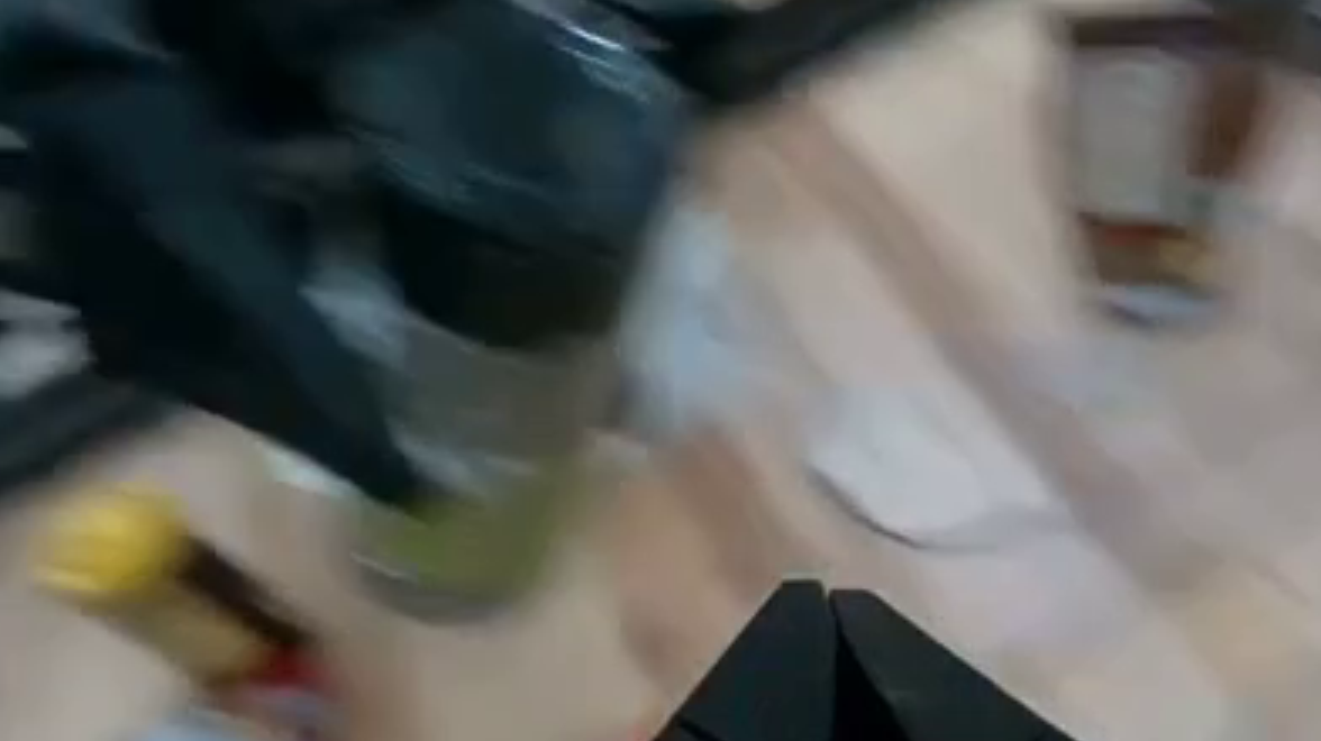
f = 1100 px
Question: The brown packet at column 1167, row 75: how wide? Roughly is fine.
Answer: It measures about 69 millimeters.

